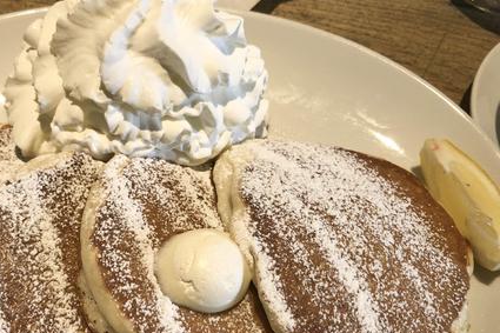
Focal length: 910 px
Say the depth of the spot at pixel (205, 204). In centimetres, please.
36.4 centimetres.
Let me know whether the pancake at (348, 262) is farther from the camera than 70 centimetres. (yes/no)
No.
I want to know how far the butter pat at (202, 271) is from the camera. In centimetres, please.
32.5 centimetres.
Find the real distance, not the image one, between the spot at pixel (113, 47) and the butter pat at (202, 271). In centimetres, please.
9.6 centimetres.
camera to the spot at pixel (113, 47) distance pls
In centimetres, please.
35.4 centimetres.
